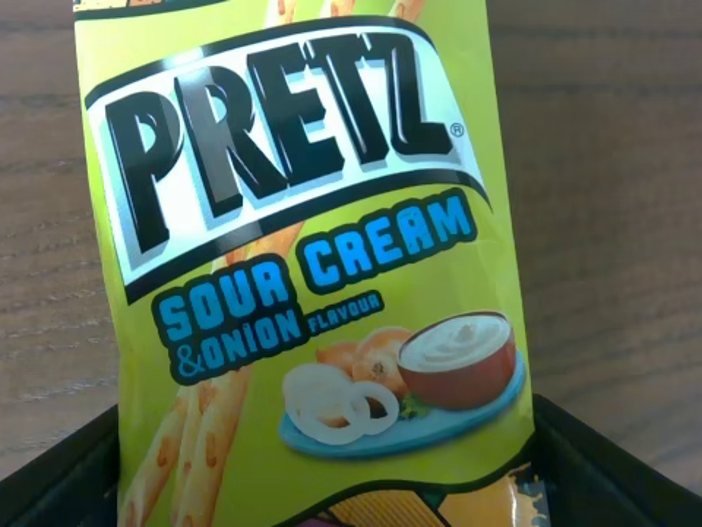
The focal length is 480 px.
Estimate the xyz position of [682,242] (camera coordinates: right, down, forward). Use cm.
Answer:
(7.5, -0.5, 11.1)

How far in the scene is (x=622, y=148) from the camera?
113 mm

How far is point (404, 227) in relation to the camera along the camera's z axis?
7.6cm

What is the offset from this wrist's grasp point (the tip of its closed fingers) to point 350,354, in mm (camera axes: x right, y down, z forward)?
(5, -20, -22)

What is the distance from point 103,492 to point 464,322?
0.201 feet

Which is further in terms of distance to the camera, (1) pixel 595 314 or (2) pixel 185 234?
(1) pixel 595 314

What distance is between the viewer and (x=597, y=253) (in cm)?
11.0

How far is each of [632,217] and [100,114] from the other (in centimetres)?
11.3

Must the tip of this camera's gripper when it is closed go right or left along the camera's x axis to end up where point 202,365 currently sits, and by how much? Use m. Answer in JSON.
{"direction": "left", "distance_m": 0.018}

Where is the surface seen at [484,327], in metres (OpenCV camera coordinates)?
(0.021, 0.010, 0.075)

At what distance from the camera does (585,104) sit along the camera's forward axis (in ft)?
0.37

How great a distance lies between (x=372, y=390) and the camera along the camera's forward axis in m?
0.07

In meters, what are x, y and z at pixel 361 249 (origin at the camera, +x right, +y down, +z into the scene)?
(0.002, -0.002, 0.075)

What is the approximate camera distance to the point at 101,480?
0.07m

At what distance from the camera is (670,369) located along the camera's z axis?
10.8 cm

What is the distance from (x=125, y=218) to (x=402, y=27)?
2.22 inches

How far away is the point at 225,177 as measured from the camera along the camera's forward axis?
0.07 meters

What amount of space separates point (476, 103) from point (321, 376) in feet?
0.17

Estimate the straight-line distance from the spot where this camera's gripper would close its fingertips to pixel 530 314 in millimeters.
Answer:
52

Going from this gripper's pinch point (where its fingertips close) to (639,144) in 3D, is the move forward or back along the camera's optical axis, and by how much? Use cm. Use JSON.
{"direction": "forward", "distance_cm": 1.8}

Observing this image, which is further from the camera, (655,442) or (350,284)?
(655,442)

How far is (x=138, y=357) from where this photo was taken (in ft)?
0.24

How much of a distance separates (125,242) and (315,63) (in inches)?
1.68

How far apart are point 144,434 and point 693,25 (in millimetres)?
149

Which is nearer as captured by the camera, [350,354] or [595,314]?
[350,354]
